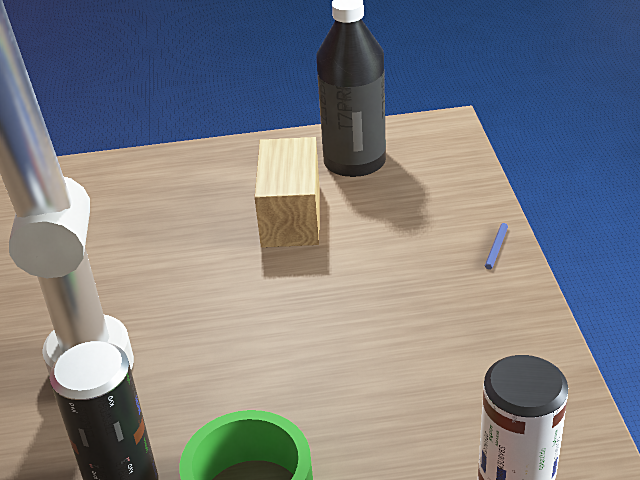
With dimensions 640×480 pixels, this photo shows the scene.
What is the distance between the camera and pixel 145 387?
2.738 ft

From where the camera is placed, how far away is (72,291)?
2.538 ft

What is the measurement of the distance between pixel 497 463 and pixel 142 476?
0.835ft

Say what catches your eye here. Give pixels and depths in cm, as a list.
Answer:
- can (102, 413): 66.5 cm
- bottle (351, 94): 98.6 cm

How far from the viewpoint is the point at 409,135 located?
3.622 feet

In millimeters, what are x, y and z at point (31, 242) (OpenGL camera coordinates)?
(-210, -2, -728)

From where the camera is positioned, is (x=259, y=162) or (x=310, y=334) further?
(x=259, y=162)

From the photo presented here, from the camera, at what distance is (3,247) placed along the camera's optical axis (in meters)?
0.992

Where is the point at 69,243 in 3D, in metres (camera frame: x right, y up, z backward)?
(-0.183, -0.003, -0.731)

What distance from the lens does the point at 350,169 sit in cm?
104.4

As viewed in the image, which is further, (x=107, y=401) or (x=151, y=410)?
(x=151, y=410)

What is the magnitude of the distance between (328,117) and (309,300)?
211 millimetres

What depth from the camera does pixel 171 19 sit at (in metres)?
2.740

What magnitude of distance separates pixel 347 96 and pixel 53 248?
1.213 feet

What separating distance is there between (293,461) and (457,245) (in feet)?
0.998

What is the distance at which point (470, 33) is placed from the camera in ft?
8.454

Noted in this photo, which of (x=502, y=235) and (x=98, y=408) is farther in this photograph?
(x=502, y=235)

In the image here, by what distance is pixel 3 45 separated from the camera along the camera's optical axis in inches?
25.46
